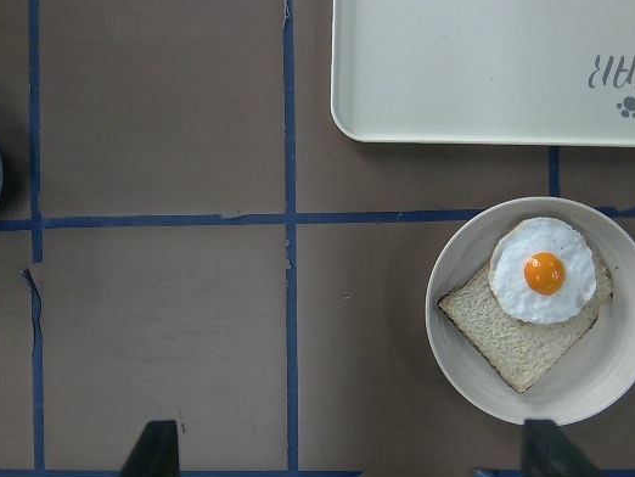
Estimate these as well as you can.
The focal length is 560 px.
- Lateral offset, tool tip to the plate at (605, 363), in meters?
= 0.255 right
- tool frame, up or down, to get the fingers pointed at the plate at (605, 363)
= down
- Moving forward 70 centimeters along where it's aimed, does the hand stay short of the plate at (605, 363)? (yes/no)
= no
